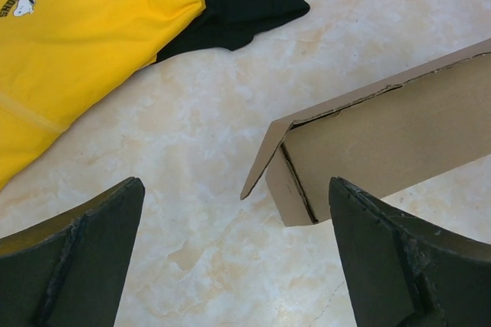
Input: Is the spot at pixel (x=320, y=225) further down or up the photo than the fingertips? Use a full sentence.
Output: In the photo, the spot at pixel (x=320, y=225) appears further down.
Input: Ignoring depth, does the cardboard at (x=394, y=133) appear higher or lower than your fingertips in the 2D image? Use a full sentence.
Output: In the 2D image, the cardboard at (x=394, y=133) appears higher than the fingertips.
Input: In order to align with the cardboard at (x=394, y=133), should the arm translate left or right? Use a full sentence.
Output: With the gripper as reference, the cardboard sits to the right.
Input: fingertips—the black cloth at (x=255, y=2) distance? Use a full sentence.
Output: The distance from the fingertips to the black cloth at (x=255, y=2) is 37.0 cm.
